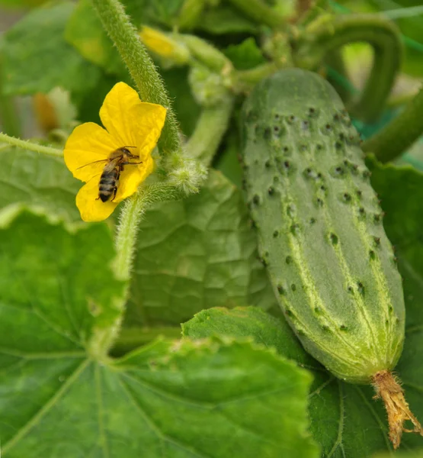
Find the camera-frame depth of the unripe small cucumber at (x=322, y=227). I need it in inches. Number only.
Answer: 9
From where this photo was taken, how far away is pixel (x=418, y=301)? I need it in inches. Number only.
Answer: 9
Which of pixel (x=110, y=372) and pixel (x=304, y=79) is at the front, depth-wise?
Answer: pixel (x=110, y=372)
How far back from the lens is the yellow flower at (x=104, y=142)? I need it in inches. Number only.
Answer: 9
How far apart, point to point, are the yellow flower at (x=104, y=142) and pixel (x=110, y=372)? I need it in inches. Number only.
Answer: 2
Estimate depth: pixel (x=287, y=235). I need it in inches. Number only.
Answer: 9
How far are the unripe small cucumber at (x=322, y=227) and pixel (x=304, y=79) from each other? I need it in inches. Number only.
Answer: 2
